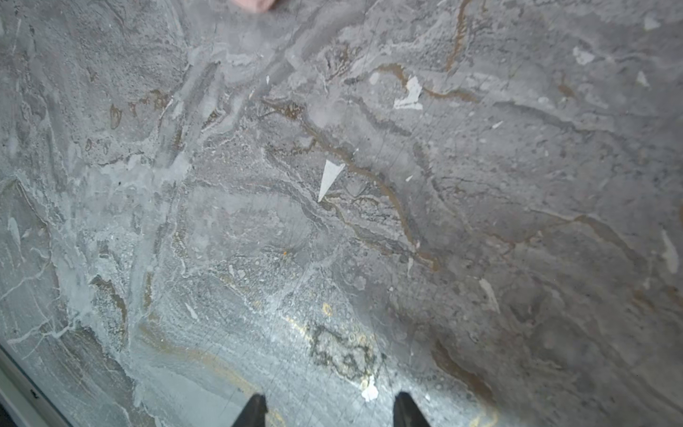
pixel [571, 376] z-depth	11.3cm
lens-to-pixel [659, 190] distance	10.8cm
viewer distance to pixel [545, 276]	11.8cm
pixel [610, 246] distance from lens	11.1cm
